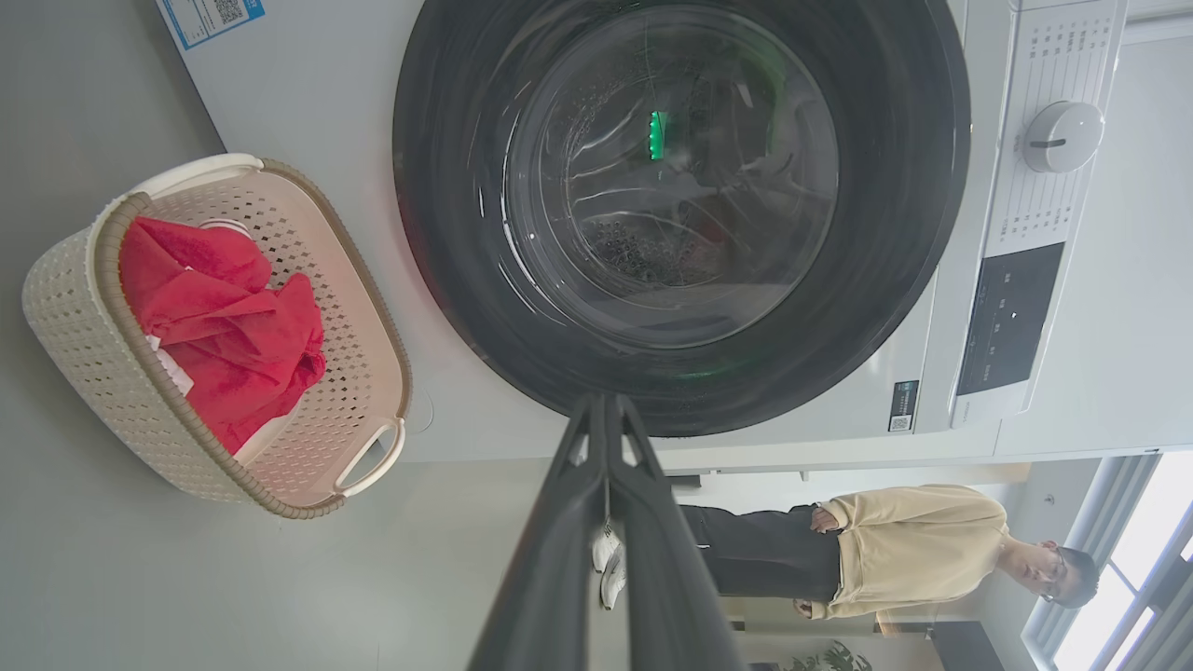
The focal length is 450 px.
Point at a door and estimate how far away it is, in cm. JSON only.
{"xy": [447, 233], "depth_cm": 44.4}
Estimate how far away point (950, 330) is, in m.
0.451
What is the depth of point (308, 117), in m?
0.428
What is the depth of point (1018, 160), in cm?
37.3
